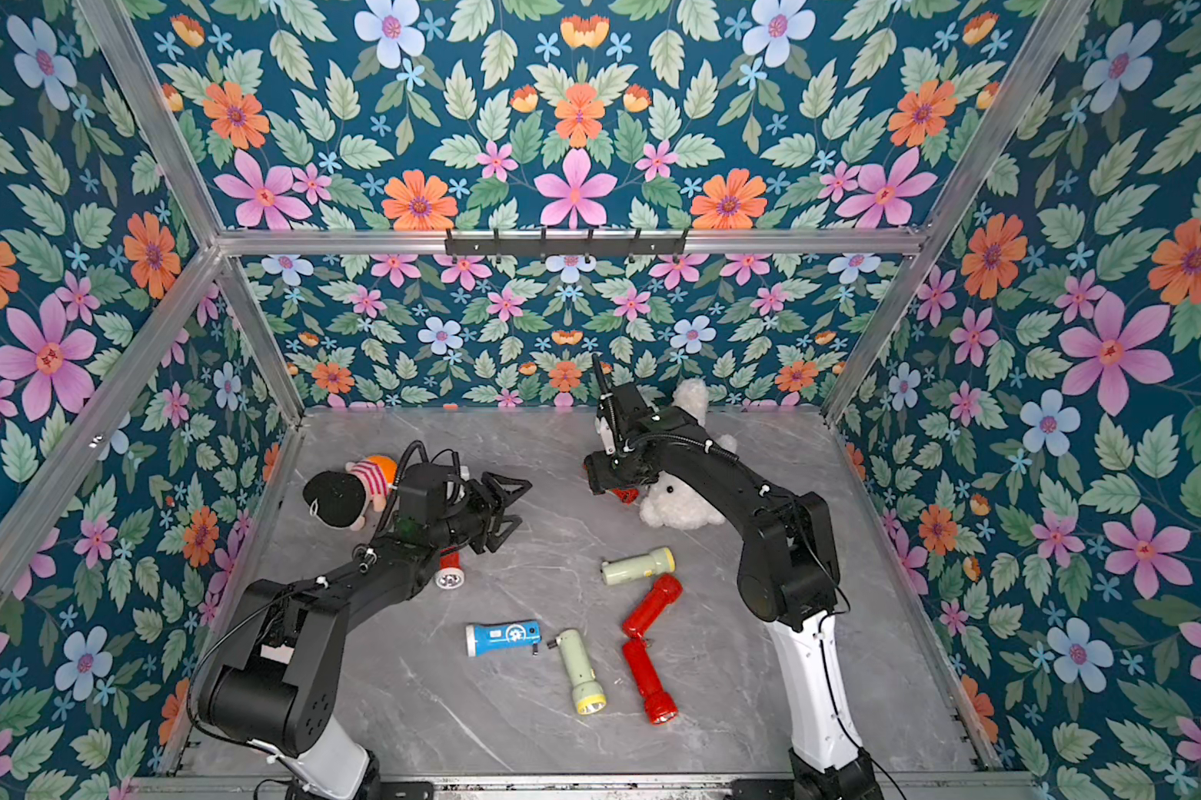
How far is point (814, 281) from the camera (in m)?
1.027
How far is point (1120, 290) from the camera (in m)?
0.659
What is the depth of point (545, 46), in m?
0.743
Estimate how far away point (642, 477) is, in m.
0.926
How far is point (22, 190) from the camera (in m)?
0.618
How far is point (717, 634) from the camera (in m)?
0.915
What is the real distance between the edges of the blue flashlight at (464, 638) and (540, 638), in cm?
12.0
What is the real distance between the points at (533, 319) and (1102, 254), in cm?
80.2
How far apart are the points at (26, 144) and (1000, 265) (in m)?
1.266
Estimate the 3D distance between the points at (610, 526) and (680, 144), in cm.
63.1
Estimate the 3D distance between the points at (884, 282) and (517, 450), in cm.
74.8
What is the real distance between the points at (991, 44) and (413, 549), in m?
1.015
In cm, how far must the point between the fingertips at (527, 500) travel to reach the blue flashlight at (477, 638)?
22.4
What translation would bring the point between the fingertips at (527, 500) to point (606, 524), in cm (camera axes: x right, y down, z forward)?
14.3, 5.4, 15.0
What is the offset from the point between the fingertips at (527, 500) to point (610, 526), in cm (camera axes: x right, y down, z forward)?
15.2, 5.7, 15.4
